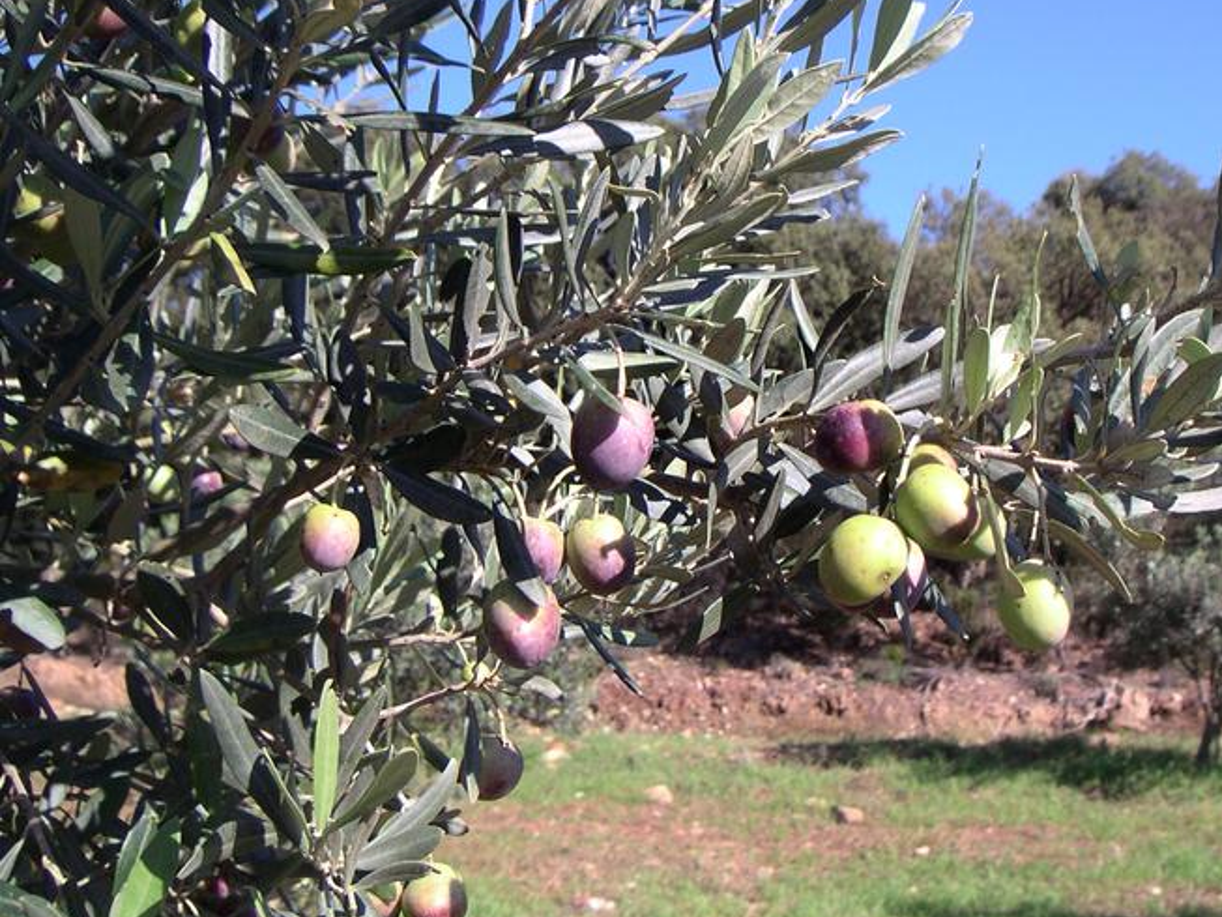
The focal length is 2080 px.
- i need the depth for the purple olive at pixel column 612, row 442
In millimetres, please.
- Estimated at 513 mm.
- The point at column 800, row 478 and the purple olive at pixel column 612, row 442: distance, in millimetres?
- 48 mm or so.
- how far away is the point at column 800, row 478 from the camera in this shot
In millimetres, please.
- That's 519 mm.
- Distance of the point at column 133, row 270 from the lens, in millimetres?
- Roughly 524 mm.
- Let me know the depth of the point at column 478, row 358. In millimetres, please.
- Roughly 522 mm.
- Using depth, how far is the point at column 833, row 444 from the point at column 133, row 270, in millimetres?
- About 182 mm, straight-line.
